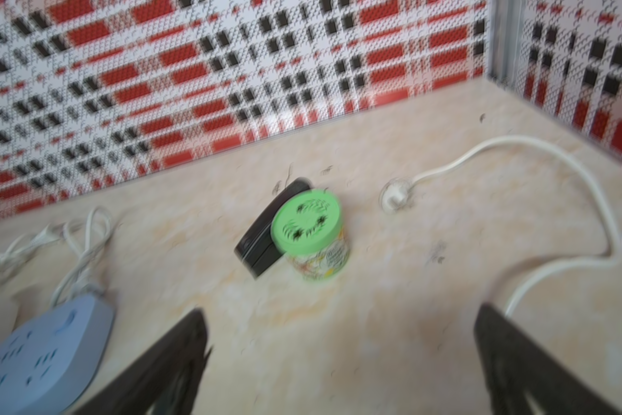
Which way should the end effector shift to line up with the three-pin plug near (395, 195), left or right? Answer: right
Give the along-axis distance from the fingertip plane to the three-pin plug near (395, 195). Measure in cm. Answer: 18.4 centimetres
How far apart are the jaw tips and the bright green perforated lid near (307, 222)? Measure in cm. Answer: 16.0 centimetres
